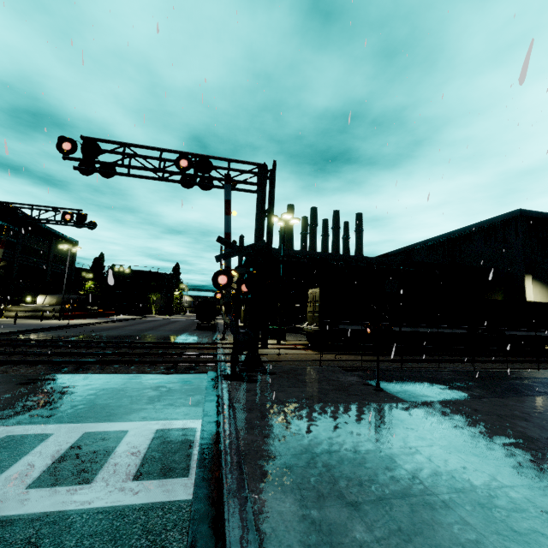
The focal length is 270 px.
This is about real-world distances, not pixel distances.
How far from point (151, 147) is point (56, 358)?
33.9 feet

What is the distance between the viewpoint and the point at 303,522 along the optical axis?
3.15 meters

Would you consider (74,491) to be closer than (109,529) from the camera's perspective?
No

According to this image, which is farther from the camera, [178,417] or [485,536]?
[178,417]

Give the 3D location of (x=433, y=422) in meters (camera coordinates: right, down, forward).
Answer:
(3.71, 3.45, 6.37)

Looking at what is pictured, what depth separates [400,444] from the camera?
17.0ft

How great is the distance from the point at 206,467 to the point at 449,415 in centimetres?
599

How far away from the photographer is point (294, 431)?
18.1 feet

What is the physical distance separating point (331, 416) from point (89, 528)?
4.80 meters

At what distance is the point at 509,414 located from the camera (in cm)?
711

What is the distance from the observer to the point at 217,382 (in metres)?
9.74

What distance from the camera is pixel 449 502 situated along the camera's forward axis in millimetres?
3615

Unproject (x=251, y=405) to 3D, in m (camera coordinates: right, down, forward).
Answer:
(-0.58, 3.34, 6.97)

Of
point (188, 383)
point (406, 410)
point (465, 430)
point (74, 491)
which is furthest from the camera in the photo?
point (188, 383)

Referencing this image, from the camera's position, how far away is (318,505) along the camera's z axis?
344 centimetres

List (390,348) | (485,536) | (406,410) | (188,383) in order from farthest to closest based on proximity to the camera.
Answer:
(390,348) → (188,383) → (406,410) → (485,536)

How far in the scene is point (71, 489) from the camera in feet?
12.9

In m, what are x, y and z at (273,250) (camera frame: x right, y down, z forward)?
(-0.06, -3.07, 35.69)

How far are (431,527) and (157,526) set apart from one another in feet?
10.7

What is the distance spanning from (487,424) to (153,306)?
79.7 meters

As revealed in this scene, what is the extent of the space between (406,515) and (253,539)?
190 cm

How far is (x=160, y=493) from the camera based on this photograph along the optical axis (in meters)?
3.92
